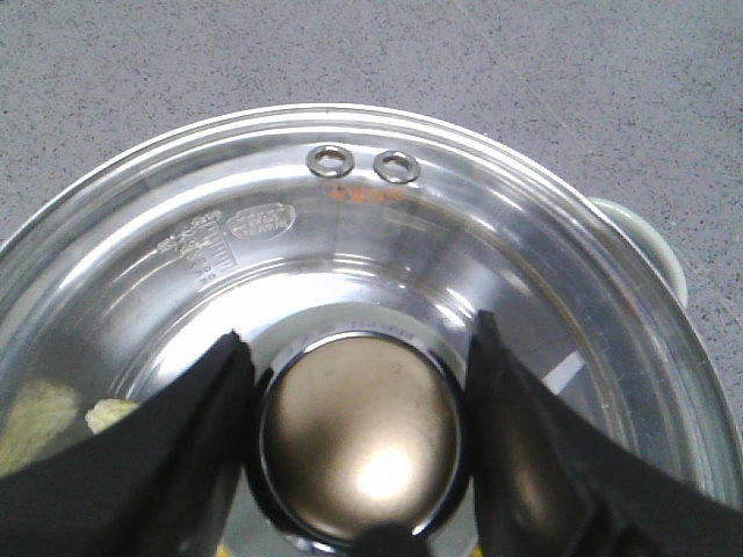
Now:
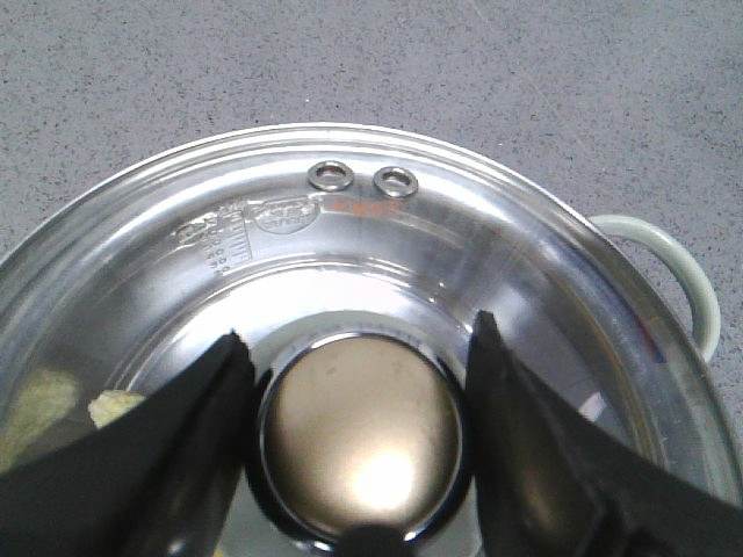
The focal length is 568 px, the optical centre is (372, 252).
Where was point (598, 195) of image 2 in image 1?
[585, 177]
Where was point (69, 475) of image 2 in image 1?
on the gripper
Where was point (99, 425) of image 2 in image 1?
[95, 432]
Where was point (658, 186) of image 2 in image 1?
[647, 163]
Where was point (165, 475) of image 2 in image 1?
on the gripper
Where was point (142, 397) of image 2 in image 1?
[136, 404]
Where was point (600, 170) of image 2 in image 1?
[587, 151]
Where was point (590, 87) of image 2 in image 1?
[573, 70]
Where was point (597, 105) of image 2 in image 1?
[581, 87]
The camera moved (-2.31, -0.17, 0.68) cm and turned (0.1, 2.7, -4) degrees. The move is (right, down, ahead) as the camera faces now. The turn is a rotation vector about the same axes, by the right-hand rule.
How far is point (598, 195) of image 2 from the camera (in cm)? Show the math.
In image 1: (585, 177)
Lens distortion: small
Without the rotation = (585, 177) rotated by (-0.1, -2.7, 4) degrees = (560, 193)
Parallax in x = 560 - 598 = -38 px
Pixels from centre = 560 - 372 = 188 px
Depth = (focal length * move right - pixels from centre * move ahead) / parallax = (568 * (-2.31) - 188 * 0.68) / (-38) = (-1312.08 - 127.84) / (-38) = -1439.92 / (-38) = 37.9 cm
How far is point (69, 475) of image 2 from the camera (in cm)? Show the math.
In image 1: it moves with the camera, so can't triangulate
Depth by eye ≈ 6.8 cm
